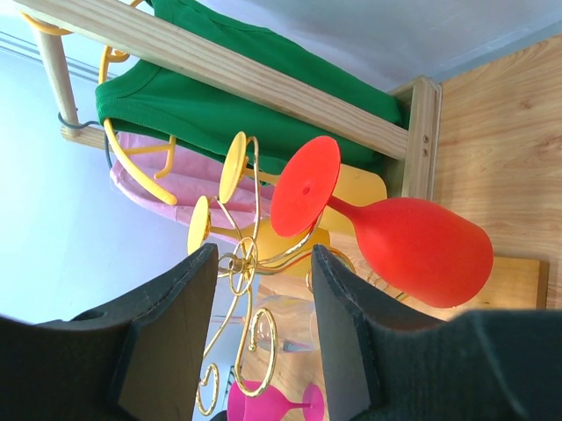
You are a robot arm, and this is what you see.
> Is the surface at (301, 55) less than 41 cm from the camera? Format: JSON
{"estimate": false}
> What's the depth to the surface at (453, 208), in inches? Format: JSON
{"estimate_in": 20}
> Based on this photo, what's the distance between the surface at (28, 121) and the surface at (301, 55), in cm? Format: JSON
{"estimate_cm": 71}
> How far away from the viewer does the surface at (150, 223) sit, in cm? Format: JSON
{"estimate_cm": 96}
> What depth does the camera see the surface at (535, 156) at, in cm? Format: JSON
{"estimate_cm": 42}
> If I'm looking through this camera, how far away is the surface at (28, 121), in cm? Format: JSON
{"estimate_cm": 83}
